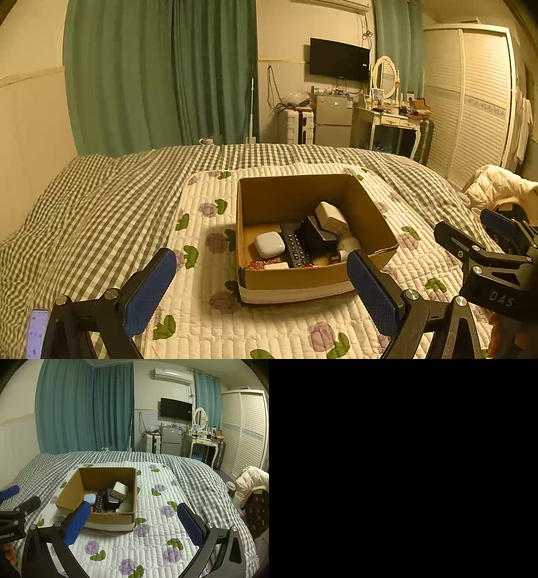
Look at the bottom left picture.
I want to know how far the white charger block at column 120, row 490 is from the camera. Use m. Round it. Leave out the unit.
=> 0.33
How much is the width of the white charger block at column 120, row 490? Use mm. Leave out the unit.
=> 48
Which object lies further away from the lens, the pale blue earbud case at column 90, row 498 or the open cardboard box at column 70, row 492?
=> pale blue earbud case
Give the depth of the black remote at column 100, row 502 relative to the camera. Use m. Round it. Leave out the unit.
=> 0.34
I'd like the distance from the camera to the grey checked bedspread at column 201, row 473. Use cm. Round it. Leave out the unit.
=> 40
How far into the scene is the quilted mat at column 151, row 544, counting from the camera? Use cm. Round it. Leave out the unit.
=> 23
